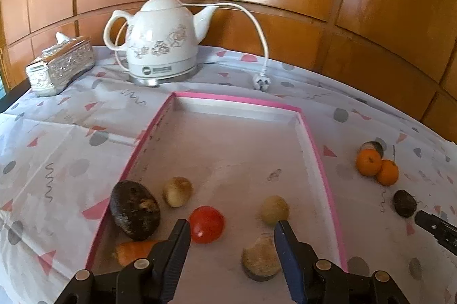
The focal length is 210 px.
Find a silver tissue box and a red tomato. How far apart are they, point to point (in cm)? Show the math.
Silver tissue box: at (73, 61), depth ≈ 34.0 cm
Red tomato: at (206, 220), depth ≈ 15.3 cm
Gap in the image plane ≈ 47.3 cm
Depth gap = 34.0 - 15.3 = 18.7 cm
Distance = sqrt(gap in the image plane^2 + depth gap^2) = sqrt(47.3^2 + 18.7^2) = 50.9 cm
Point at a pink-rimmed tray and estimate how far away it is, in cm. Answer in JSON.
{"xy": [241, 151], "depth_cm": 24.3}
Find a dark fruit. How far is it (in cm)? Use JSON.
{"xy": [134, 208], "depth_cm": 13.8}
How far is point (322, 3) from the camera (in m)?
0.315
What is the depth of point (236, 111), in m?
0.286
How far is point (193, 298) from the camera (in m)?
0.130
